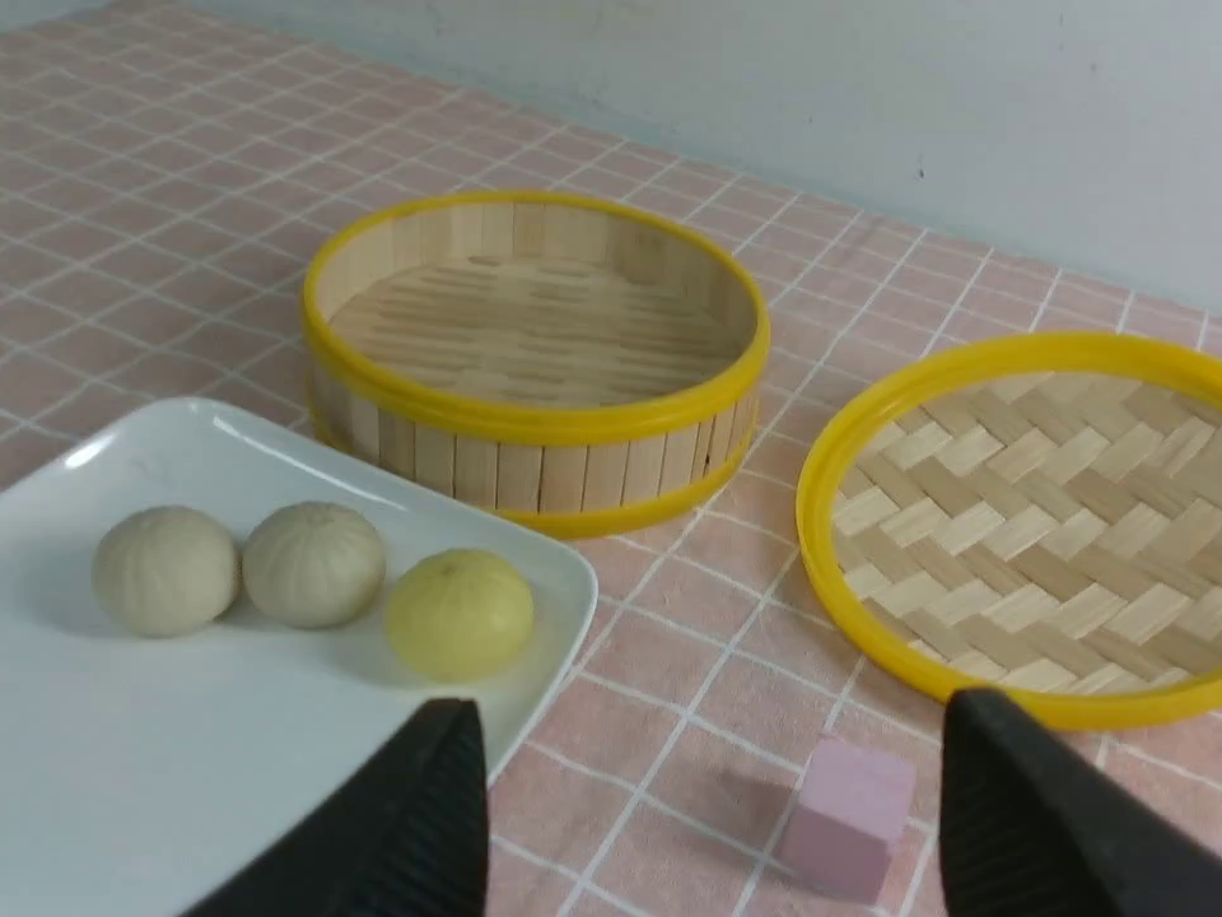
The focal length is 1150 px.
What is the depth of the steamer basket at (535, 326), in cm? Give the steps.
Physical span ≈ 22.5 cm
Opposite edges: (313, 263), (750, 432)
Span in pixels = sqrt((750 - 313)^2 + (432 - 263)^2) = 469 px
Depth = focal length * physical span / span in pixels = 1150 * 22.5 / 469 = 55.2 cm
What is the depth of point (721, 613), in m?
0.486
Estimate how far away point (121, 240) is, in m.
0.686
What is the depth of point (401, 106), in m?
0.907
